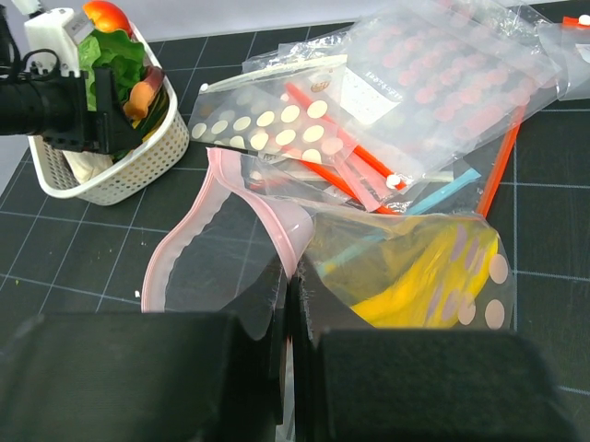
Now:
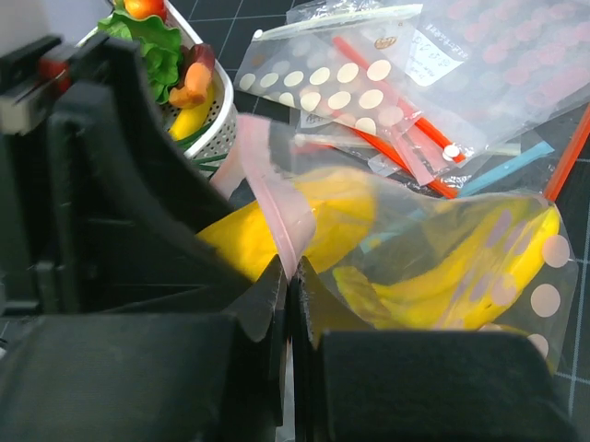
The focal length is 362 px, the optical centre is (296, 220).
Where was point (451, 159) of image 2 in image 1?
[393, 187]
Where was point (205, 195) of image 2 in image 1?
moved
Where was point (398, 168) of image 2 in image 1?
[348, 197]
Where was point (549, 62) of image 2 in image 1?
[470, 101]
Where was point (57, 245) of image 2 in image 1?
moved
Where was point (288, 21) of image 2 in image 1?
[243, 71]
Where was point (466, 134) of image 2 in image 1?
[405, 165]
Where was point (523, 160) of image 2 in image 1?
[456, 185]
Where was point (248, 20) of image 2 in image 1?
[207, 70]
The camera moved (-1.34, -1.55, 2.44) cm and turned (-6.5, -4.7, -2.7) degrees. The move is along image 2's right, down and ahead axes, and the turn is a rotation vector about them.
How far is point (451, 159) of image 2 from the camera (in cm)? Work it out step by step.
Same point in image 1: (393, 187)
Lens distortion: small
Corrected for the turn = (393, 187) rotated by (6.5, 4.7, 2.7) degrees = (430, 149)
Disparity in x = 430 - 451 = -21 px
Pixels from centre = 430 - 296 = 134 px
Depth = (focal length * move right - pixels from centre * move ahead) / disparity = (362 * (-1.34) - 134 * 2.44) / (-21) = (-485.08 - 326.96) / (-21) = -812.04 / (-21) = 38.7 cm
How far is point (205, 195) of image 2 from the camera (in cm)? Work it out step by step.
Same point in image 1: it moved, so can't triangulate
Depth: about 18.5 cm
